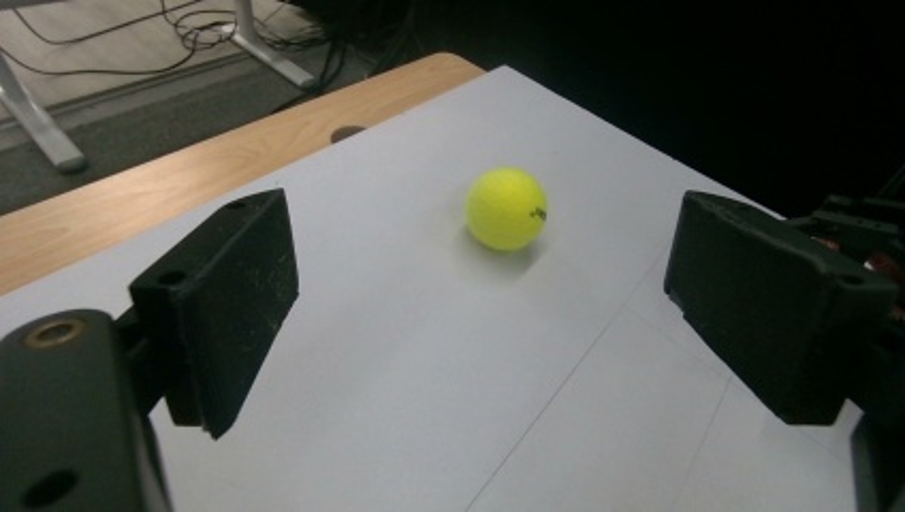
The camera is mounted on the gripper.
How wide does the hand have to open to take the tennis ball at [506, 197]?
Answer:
Approximately 0.061 metres
